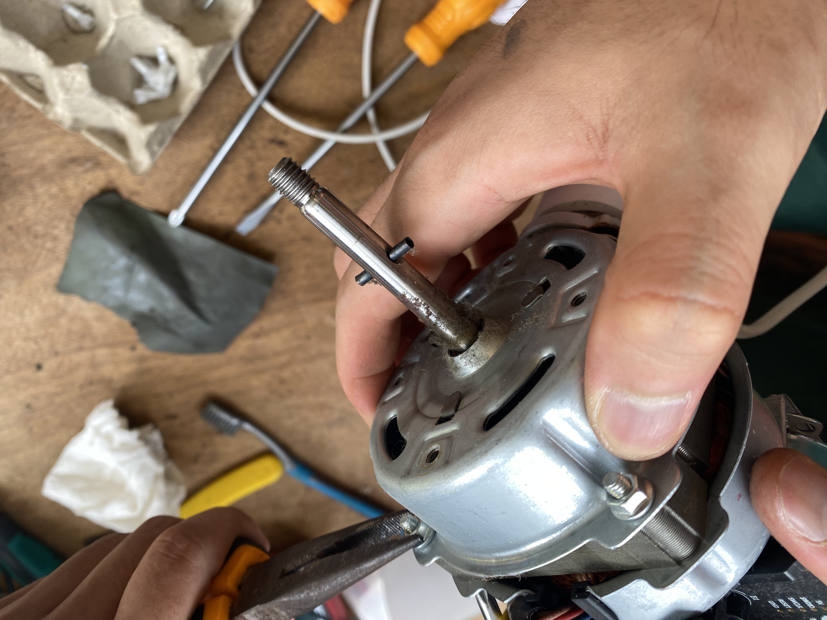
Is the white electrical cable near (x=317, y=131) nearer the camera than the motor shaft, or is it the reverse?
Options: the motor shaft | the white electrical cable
the motor shaft

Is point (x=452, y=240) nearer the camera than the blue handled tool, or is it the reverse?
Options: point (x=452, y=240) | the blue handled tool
point (x=452, y=240)

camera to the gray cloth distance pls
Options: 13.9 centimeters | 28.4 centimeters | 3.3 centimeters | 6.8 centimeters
28.4 centimeters

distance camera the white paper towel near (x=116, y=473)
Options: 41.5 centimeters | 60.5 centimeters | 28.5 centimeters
28.5 centimeters

